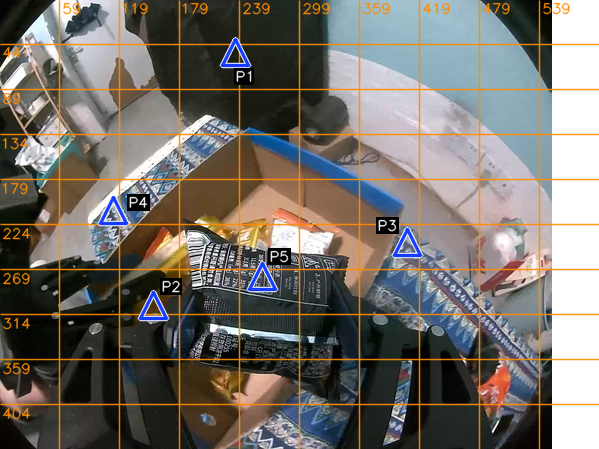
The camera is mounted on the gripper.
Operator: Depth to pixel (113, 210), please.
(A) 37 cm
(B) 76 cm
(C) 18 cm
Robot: A
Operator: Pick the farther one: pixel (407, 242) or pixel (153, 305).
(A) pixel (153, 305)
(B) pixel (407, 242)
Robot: B
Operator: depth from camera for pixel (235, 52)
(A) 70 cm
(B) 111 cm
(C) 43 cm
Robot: C
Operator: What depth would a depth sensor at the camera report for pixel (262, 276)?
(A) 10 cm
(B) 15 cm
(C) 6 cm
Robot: A
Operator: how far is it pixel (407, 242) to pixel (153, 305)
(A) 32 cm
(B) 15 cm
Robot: A
